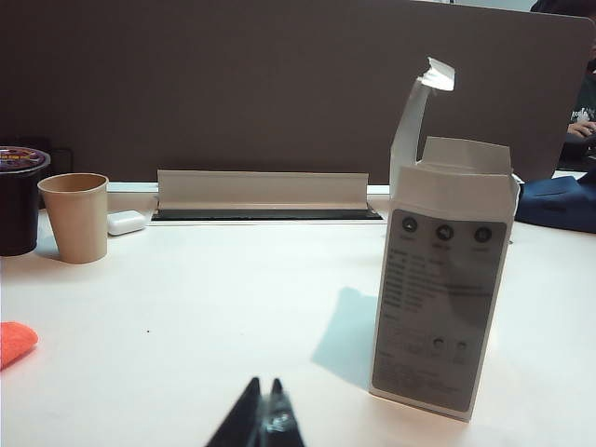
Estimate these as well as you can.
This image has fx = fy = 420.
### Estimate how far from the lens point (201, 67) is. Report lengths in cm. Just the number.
68.8

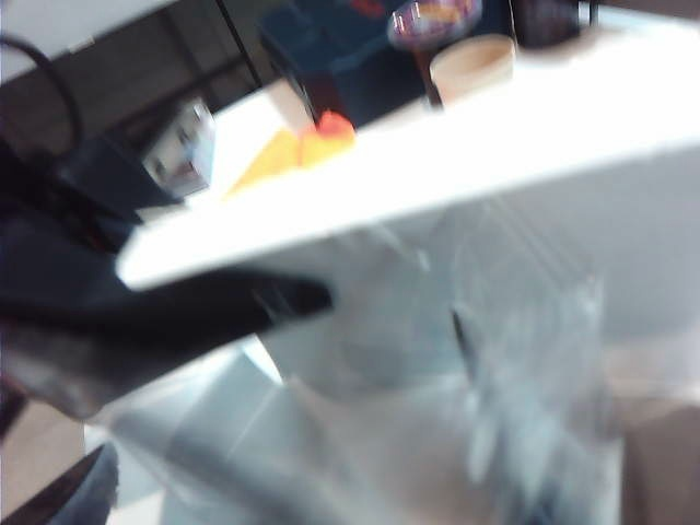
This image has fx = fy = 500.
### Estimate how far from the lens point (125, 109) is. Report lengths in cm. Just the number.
238.3

